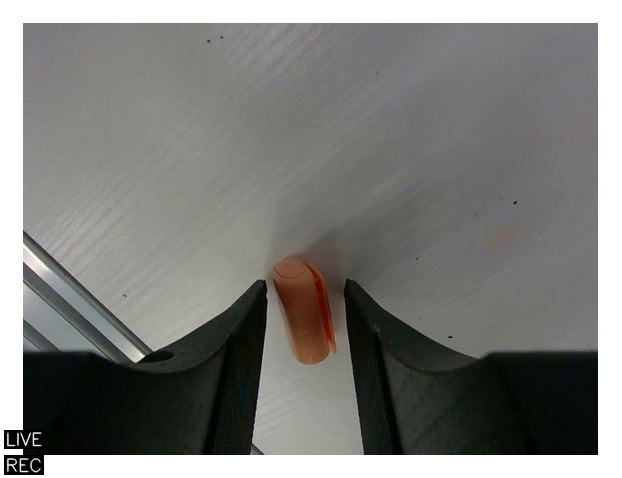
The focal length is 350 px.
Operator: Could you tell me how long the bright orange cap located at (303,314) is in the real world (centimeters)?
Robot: The longest measurement of the bright orange cap located at (303,314) is around 4.4 cm.
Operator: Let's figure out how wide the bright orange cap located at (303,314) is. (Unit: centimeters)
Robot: From the image, the width of the bright orange cap located at (303,314) is estimated at 1.9 cm.
